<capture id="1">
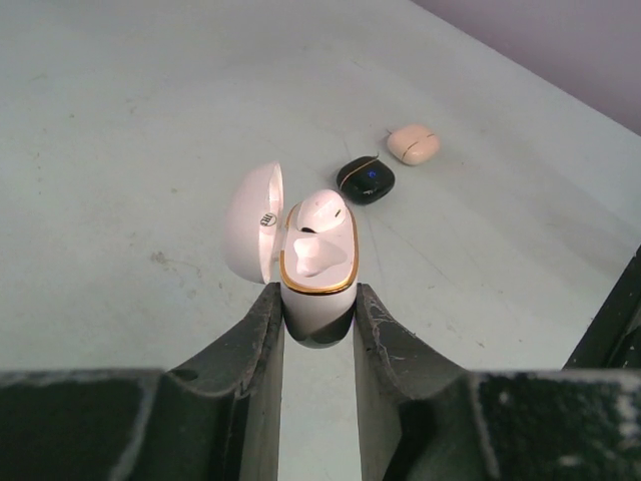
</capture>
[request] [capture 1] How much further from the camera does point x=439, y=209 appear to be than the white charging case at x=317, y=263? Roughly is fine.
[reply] 0.29m.
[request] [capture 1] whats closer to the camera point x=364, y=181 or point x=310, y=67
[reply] Point x=364, y=181.
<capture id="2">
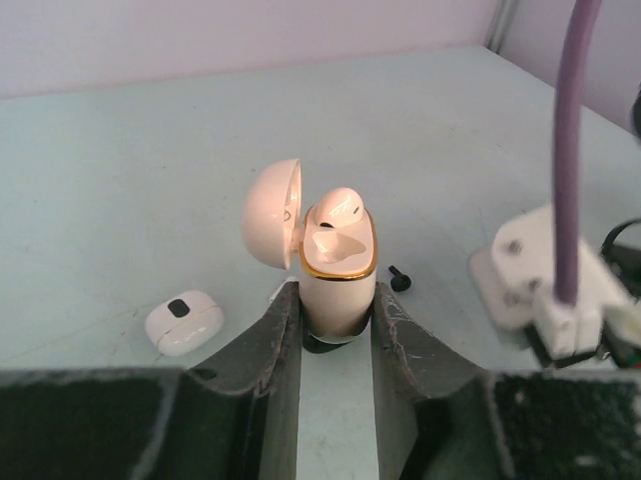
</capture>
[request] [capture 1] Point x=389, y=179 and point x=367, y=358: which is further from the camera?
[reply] Point x=389, y=179.
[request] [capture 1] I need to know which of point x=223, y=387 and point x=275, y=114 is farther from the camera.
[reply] Point x=275, y=114.
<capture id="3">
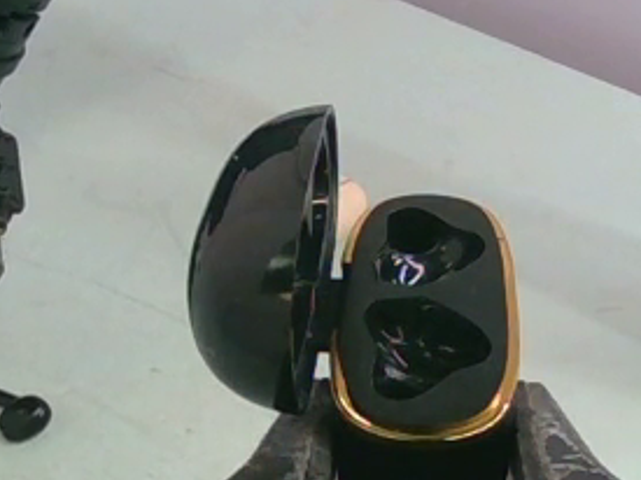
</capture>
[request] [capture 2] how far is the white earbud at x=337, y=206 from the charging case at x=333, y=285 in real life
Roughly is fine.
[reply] 0.03m.
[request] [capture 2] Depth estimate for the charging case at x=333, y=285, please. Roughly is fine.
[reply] 0.11m.
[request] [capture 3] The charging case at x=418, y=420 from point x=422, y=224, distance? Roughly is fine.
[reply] 0.03m.
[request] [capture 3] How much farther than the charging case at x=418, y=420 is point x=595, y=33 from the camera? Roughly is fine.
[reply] 0.67m.
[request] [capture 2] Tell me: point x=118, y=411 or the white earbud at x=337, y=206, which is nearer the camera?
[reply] Point x=118, y=411.
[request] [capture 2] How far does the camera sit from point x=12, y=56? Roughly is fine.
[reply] 0.55m.
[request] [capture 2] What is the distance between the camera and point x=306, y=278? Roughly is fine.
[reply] 0.12m.
